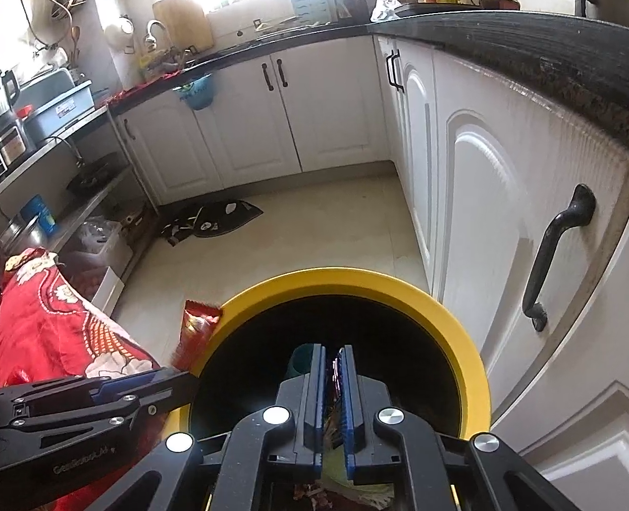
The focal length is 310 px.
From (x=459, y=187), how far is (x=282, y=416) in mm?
411

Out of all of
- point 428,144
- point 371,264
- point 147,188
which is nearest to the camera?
point 428,144

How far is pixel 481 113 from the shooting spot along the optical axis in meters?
0.257

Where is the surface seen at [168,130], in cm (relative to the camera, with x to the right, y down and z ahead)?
(-70.9, -61.2, 129.6)

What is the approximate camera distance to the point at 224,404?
0.940ft

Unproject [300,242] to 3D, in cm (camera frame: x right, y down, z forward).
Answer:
(-5.7, -5.1, 122.2)

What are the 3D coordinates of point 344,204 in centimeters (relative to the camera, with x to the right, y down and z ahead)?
(12.7, -22.2, 133.6)

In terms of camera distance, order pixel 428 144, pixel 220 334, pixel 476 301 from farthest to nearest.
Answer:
pixel 428 144 > pixel 476 301 > pixel 220 334

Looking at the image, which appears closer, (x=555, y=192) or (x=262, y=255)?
(x=555, y=192)

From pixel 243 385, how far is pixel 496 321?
29.3 cm

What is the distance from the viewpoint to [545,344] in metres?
0.184

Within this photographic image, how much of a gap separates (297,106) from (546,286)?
1.258 meters

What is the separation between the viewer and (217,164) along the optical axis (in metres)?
1.434

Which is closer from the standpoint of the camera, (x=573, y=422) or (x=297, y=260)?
(x=573, y=422)

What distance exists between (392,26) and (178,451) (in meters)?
0.638

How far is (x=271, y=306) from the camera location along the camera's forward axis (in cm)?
31.4

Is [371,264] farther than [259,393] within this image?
Yes

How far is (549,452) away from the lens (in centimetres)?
15.1

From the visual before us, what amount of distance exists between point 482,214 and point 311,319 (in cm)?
23.0

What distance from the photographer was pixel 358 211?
1278 millimetres

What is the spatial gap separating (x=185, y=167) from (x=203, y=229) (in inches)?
13.46

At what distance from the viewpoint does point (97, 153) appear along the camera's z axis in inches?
52.81

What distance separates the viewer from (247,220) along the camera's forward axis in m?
1.429
